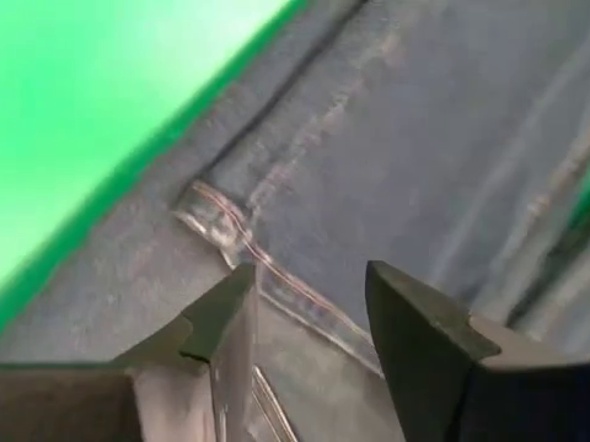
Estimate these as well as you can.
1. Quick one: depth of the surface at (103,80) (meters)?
Looks like 0.141m.
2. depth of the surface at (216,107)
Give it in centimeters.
I'd estimate 16.6cm.
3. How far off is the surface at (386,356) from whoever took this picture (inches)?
3.7in.
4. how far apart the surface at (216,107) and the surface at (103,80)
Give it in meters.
It comes to 0.045m.
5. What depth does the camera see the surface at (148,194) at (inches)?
Somewhere near 6.4in.
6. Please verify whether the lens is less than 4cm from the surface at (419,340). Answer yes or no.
no
